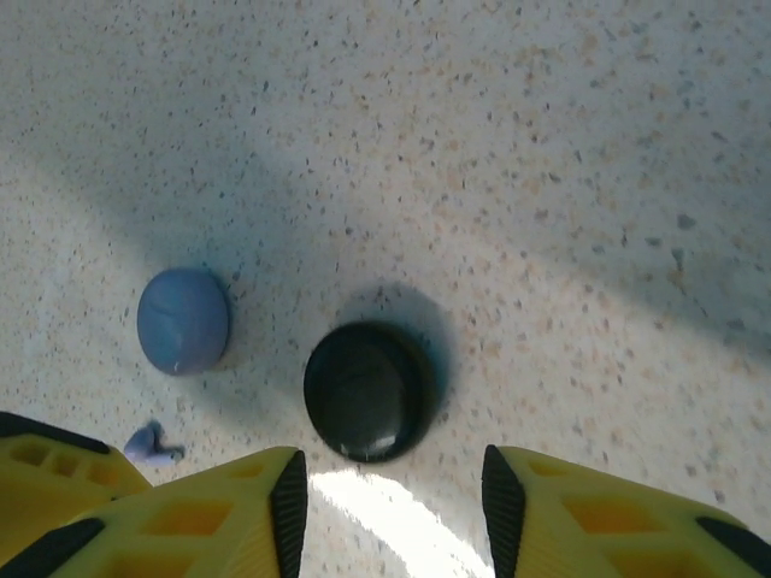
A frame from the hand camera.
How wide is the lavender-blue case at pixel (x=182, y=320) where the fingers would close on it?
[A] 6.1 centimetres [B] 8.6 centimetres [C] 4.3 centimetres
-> [C]
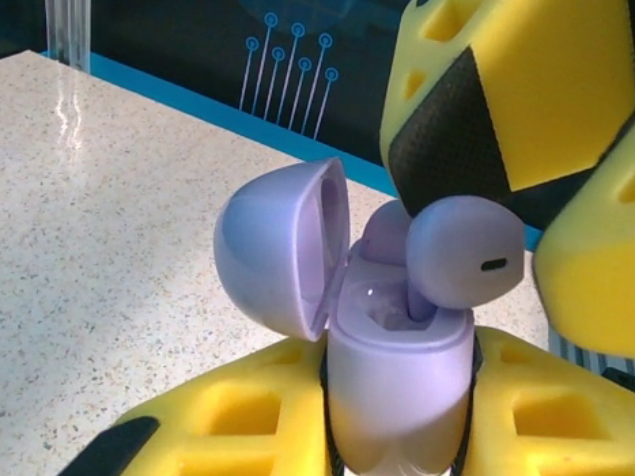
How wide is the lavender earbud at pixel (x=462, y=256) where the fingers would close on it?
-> 1.6 centimetres
